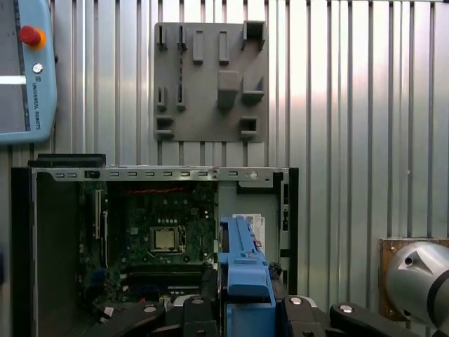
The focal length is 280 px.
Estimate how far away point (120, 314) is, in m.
0.099
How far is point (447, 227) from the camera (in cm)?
52.9
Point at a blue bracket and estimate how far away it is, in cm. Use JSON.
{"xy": [251, 302], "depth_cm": 12.1}
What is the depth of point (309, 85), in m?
0.520
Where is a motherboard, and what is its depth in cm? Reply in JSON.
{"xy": [149, 245], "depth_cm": 50.0}
